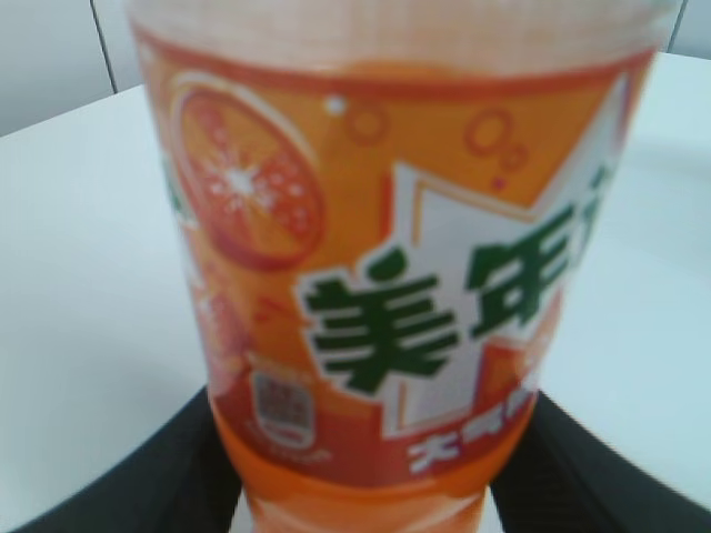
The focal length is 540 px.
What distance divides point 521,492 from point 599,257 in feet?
0.710

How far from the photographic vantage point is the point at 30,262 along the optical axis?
0.280 meters

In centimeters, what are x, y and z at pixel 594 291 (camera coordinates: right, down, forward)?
(11.4, 2.1, 26.3)

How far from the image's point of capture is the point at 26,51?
0.480m

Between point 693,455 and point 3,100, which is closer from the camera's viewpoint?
point 693,455

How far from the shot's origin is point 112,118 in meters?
0.425

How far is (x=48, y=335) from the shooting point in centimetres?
23.8

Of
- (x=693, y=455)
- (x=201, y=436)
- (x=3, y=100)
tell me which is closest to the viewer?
(x=201, y=436)

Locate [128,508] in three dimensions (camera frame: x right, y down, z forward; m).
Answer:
(-0.029, 0.033, 0.071)

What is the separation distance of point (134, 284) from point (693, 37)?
0.606 metres

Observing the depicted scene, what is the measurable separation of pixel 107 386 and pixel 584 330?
20.1 cm

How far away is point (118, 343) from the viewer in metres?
0.235

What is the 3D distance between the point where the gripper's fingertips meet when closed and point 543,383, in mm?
121

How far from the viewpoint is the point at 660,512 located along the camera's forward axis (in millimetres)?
69

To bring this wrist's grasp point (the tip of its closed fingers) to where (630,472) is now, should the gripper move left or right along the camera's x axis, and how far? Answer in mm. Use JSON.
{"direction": "right", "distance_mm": 37}

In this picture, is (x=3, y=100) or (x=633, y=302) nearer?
(x=633, y=302)

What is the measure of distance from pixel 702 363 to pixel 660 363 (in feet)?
0.057

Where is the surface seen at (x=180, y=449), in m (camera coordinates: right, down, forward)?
(-0.027, 0.031, 0.086)

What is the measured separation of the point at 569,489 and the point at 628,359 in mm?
174

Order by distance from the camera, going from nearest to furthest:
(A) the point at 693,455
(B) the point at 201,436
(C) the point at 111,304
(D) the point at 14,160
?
(B) the point at 201,436 → (A) the point at 693,455 → (C) the point at 111,304 → (D) the point at 14,160

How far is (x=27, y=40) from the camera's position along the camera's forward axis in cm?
47.8

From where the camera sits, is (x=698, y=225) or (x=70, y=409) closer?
(x=70, y=409)

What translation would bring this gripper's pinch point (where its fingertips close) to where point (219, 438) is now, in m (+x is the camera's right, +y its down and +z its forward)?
(-0.026, -0.003, -0.025)

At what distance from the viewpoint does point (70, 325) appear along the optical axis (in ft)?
0.798

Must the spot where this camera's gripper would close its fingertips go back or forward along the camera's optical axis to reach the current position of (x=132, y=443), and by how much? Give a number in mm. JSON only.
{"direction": "forward", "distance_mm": 77}

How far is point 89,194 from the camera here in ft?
1.096

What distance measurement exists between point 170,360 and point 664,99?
0.436 metres
